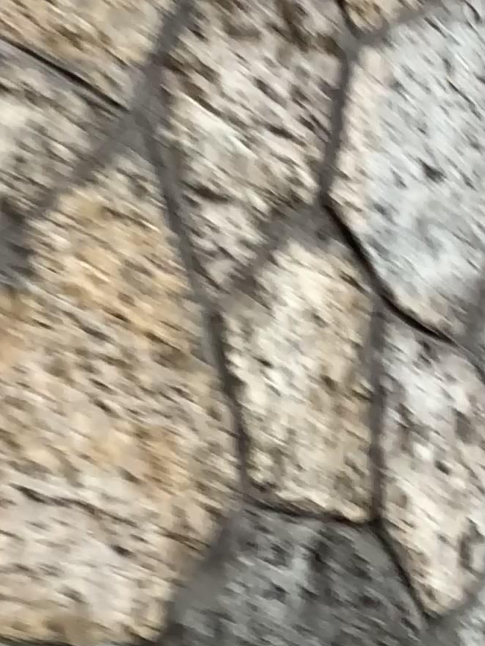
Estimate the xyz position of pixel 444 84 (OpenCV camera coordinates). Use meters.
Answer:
(0.26, -0.30, 1.49)

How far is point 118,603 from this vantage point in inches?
46.8

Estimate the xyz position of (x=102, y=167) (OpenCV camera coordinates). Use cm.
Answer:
(-14, -15, 116)

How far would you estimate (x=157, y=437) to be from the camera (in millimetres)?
1219

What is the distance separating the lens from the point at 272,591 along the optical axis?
1.33 metres

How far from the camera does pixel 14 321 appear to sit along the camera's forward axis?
110 cm

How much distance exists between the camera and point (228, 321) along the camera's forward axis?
1.28m

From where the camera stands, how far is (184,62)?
1.22 metres

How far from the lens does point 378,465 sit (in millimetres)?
1423

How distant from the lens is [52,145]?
3.68ft

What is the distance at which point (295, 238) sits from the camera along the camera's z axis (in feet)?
4.37

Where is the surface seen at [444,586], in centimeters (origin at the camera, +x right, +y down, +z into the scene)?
(25, 32, 150)
